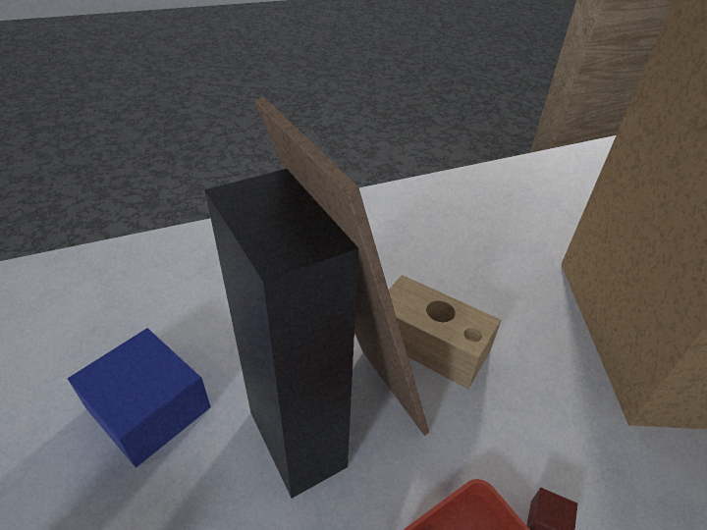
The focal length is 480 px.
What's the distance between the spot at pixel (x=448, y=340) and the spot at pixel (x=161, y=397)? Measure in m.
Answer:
0.189 m
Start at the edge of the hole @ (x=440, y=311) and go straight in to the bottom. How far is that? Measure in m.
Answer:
0.018 m
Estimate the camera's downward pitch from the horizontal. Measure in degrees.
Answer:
42 deg
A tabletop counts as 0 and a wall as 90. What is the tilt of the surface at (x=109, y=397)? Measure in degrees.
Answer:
0 deg
